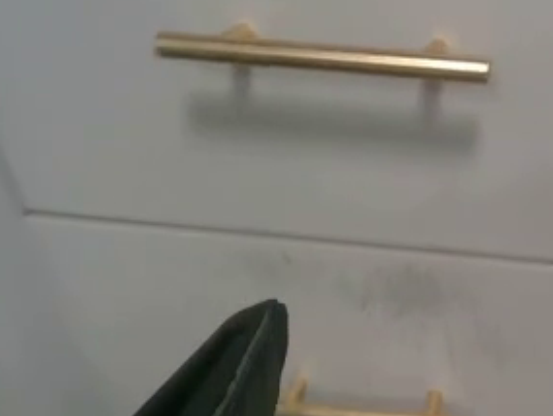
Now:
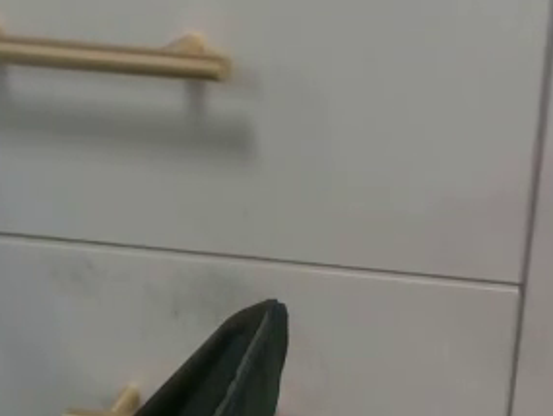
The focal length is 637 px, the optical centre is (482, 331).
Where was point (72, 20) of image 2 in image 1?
[329, 24]
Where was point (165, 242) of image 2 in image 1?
[369, 237]
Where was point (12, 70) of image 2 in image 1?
[255, 72]
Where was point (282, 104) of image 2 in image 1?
[513, 103]
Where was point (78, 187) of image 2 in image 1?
[296, 185]
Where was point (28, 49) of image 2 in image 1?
[295, 53]
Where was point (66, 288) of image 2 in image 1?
[260, 283]
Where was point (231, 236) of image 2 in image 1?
[434, 231]
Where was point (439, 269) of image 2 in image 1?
out of view
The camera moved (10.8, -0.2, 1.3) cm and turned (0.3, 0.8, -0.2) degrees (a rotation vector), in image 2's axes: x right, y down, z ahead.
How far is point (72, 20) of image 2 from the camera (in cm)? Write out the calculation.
In image 1: (329, 24)
Lens distortion: small
Corrected for the turn = (329, 24) rotated by (-0.3, -0.8, 0.2) degrees = (321, 27)
Disparity in x = 321 - 72 = 249 px
Pixels from centre = 321 - 482 = -161 px
Depth = (focal length * move right - pixels from centre * move ahead) / disparity = (637 * 10.8 - (-161) * 1.3) / 249 = (6879.6 - (-209.3)) / 249 = 7088.9 / 249 = 28.5 cm
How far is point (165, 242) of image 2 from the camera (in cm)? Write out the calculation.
In image 1: (369, 237)
Lens distortion: small
Corrected for the turn = (369, 237) rotated by (-0.3, -0.8, 0.2) degrees = (360, 240)
Disparity in x = 360 - 165 = 195 px
Pixels from centre = 360 - 482 = -122 px
Depth = (focal length * move right - pixels from centre * move ahead) / disparity = (637 * 10.8 - (-122) * 1.3) / 195 = (6879.6 - (-158.6)) / 195 = 7038.2 / 195 = 36.1 cm
